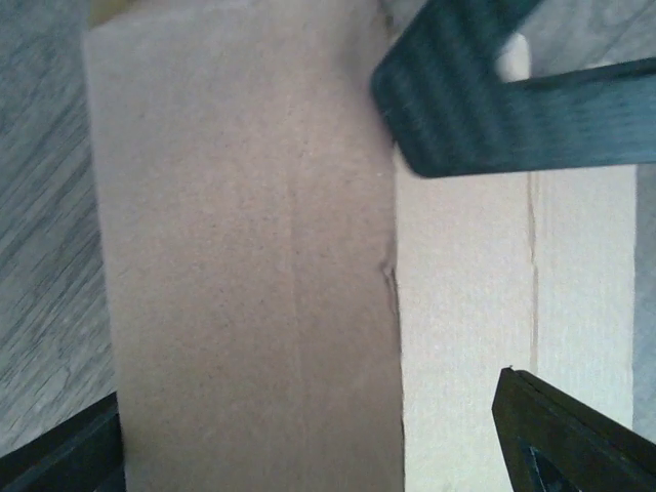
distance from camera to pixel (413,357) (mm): 186
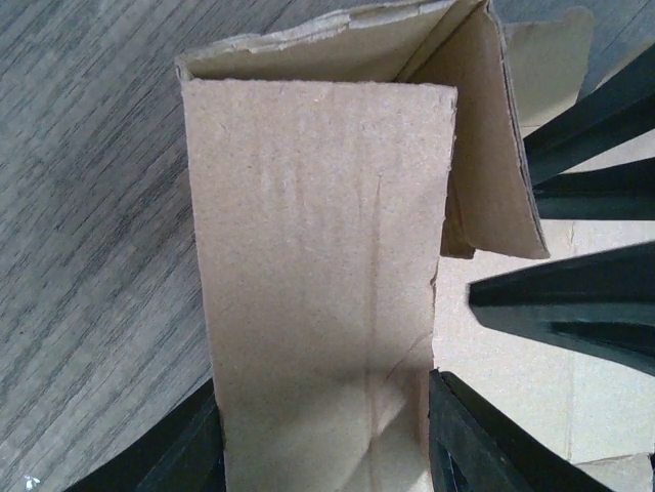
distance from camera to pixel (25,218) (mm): 142
